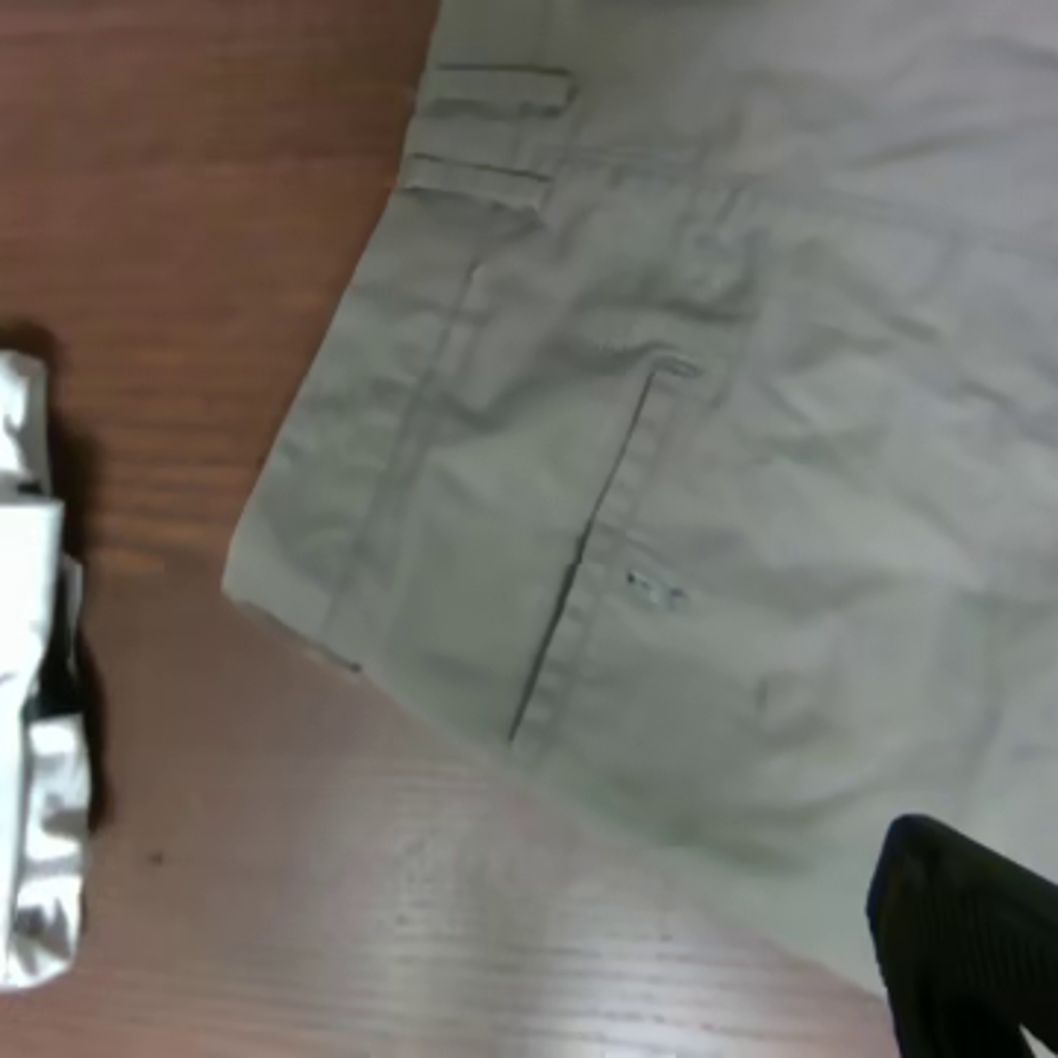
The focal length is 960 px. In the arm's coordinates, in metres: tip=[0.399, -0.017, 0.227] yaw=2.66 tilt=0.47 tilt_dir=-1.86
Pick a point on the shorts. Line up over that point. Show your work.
Shorts: pixel (865, 442)
Going straight down, the gripper lands at: (463, 633)
Gap right in the image ≈ 0.133 m
Gap up in the image ≈ 0.066 m
Image right, in the arm's axes = (cos(yaw), sin(yaw)) = (cos(2.66), sin(2.66)) = (-0.886, 0.463)
Image up, in the arm's axes = (-sin(yaw), cos(yaw)) = (-0.463, -0.886)
Move = gap right · image right + gap up · image up = 0.133 · (-0.886, 0.463) + 0.066 · (-0.463, -0.886) = (-0.148, 0.003) m
Goal = tip + move = (0.399, -0.017) + (-0.148, 0.003) = (0.251, -0.014) m
Length of the move = √((-0.148)² + 0.003²) = 0.148 m
Already lined up (within 0.02 m)? 0.148 ≥ 0.02, so no
